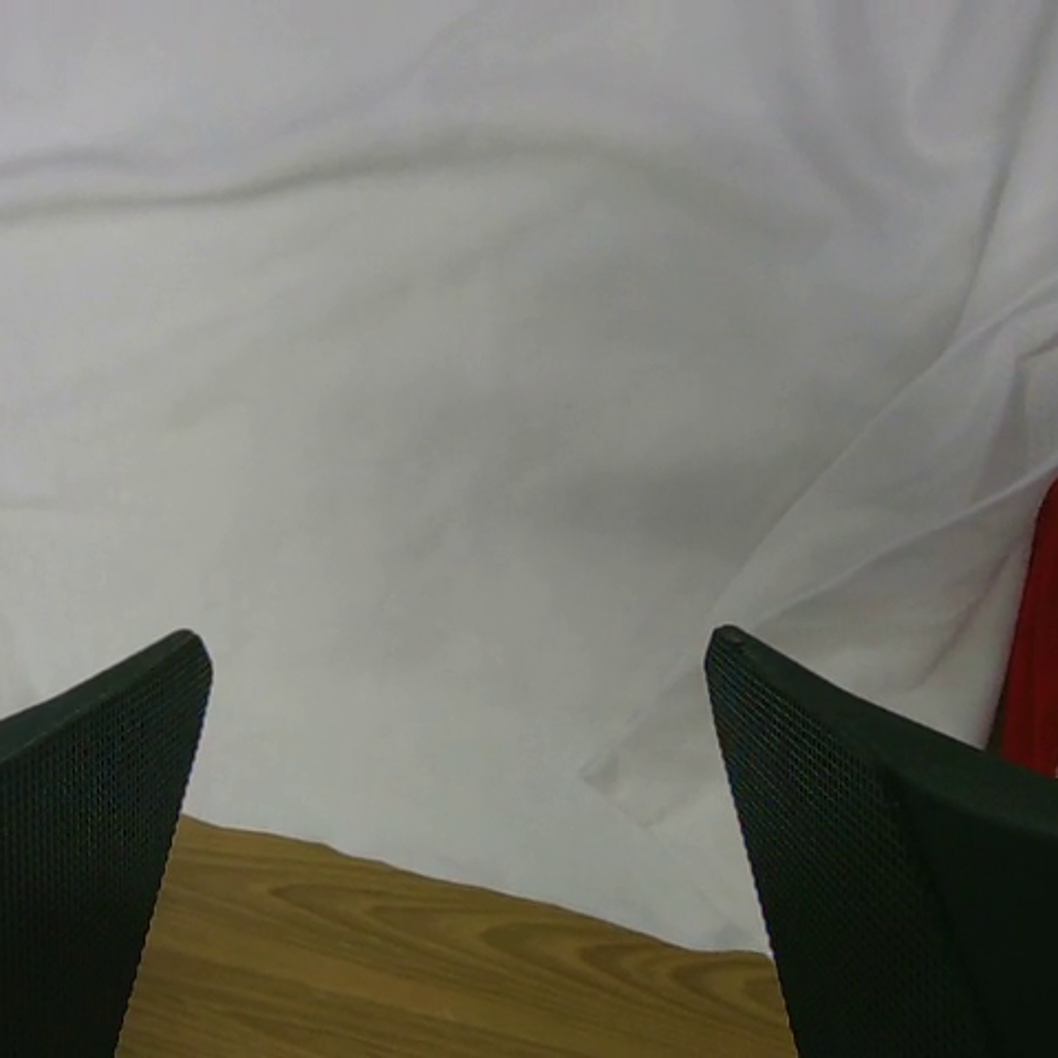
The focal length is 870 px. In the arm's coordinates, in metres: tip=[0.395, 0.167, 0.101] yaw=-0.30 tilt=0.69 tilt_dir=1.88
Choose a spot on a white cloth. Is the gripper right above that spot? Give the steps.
White cloth: pixel (448, 353)
Going straight down, the gripper lands at: (602, 516)
Error right in the image: about -0.042 m
Error up in the image: about 0.039 m
Image right, in the arm's axes = (cos(yaw), sin(yaw)) = (cos(-0.30), sin(-0.30)) = (0.955, -0.296)
Image up, in the arm's axes = (-sin(yaw), cos(yaw)) = (0.296, 0.955)
Move = error right * image right + error up * image up = -0.042 * (0.955, -0.296) + 0.039 * (0.296, 0.955) = (-0.029, 0.050) m
Target = tip + move = (0.395, 0.167) + (-0.029, 0.050) = (0.366, 0.217) m
Length of the move = sqrt((-0.029)^2 + 0.050^2) = 0.058 m
Lined up (within 0.02 m)? 0.058 >= 0.02, so no
